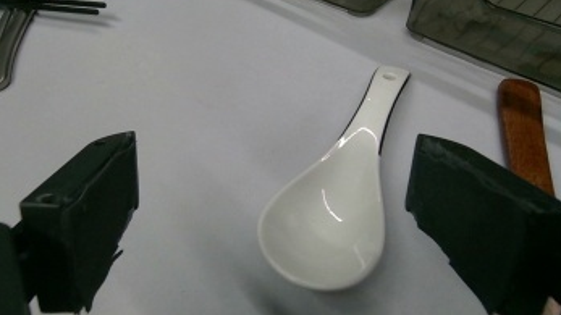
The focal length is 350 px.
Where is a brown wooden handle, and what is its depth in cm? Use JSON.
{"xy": [519, 104], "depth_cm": 16.0}
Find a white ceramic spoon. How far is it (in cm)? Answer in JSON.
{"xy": [322, 222], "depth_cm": 12.9}
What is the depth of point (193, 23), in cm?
25.6
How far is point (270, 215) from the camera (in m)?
0.129
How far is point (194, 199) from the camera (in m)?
0.157
